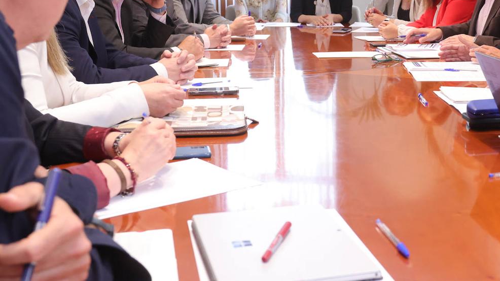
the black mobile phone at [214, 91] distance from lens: 2.65 m
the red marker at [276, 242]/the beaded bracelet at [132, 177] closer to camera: The red marker
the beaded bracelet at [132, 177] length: 0.07 m
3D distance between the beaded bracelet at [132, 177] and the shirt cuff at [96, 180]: 0.07 m
